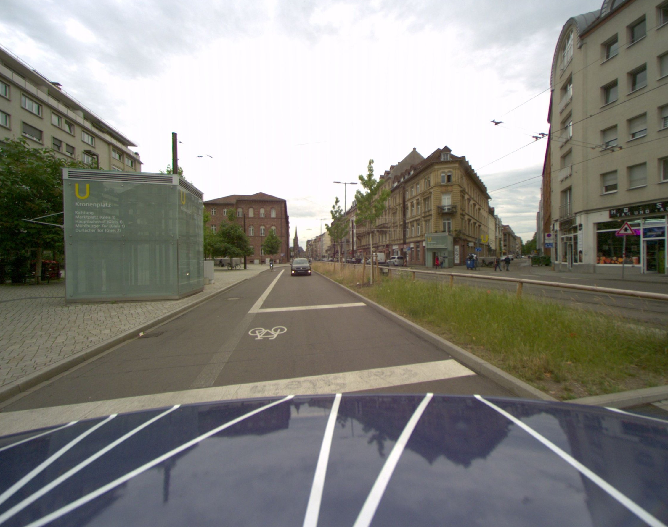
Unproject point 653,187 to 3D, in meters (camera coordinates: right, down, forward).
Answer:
(18.60, -4.44, 15.26)

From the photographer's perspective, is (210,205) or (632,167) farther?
(210,205)

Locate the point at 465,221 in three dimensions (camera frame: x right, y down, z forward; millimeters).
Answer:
(20956, -6666, 42236)

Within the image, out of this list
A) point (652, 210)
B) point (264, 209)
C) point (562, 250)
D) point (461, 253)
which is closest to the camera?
point (652, 210)

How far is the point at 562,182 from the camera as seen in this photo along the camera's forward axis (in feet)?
73.5

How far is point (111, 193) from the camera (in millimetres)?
9024

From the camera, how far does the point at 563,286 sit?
13.3m

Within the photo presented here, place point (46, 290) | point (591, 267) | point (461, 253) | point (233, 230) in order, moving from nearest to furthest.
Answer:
point (46, 290) < point (591, 267) < point (233, 230) < point (461, 253)

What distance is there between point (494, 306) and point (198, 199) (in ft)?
38.2

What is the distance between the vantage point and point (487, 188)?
62806 millimetres

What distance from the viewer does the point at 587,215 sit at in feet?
61.7

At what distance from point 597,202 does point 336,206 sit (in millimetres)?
18195

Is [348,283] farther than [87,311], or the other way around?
[348,283]

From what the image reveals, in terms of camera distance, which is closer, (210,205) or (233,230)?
(233,230)

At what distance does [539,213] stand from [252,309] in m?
87.1

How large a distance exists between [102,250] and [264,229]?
69096mm

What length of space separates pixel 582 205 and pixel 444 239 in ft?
50.2

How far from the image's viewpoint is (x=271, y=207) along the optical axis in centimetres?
7062

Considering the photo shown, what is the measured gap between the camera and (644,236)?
15918 mm

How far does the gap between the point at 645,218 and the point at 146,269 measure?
26.2 meters

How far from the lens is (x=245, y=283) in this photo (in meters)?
17.6

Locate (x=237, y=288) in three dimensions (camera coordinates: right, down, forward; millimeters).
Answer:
(-5366, 1378, 15168)

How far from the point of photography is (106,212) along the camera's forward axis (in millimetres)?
8997
